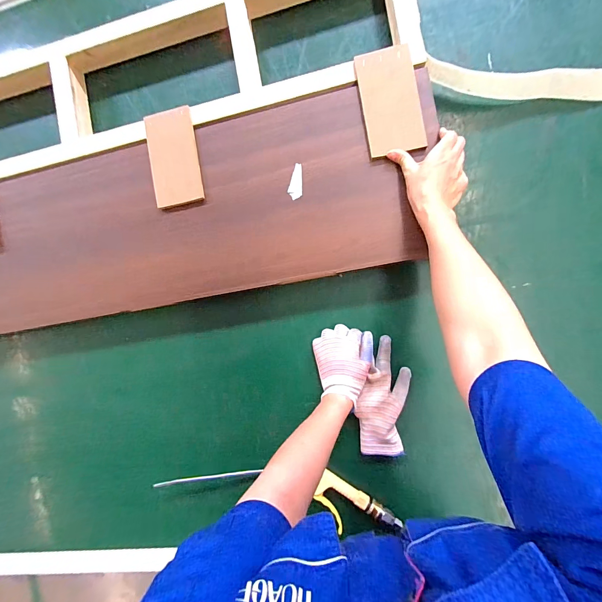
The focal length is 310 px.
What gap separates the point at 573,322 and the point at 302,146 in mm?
542

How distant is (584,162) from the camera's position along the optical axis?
19.60 inches

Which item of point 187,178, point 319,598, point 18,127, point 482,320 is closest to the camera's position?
point 319,598

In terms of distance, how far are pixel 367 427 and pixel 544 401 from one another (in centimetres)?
30.3

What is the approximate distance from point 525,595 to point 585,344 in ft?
1.677

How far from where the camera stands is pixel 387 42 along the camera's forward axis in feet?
1.782

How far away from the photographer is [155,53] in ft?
2.052

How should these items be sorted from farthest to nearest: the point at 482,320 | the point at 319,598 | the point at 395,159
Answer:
the point at 395,159 > the point at 482,320 > the point at 319,598

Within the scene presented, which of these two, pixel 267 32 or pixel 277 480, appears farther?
pixel 267 32

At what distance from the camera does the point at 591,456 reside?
0.209m

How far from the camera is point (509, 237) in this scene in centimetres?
51.0

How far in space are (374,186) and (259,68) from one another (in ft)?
1.063

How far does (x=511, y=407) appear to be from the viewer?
0.251 m

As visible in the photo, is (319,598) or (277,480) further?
(277,480)

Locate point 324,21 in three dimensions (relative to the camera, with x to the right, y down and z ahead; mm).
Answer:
(43, -511, 563)

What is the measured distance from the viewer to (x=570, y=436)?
0.733 feet

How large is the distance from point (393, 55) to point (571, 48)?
0.298 metres

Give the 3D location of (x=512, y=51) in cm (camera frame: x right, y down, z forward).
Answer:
(35.1, -41.3, 51.0)

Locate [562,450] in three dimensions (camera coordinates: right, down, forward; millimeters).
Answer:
(184, 105, 217)

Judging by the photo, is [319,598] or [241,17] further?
[241,17]

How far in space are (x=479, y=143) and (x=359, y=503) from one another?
2.081ft

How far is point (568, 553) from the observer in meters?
0.184

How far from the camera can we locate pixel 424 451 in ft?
1.678
